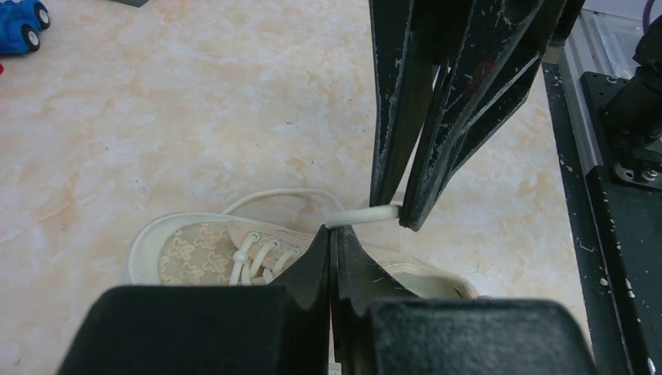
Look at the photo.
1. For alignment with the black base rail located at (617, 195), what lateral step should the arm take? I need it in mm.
296 millimetres right
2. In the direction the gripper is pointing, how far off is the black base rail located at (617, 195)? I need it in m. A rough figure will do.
0.14 metres
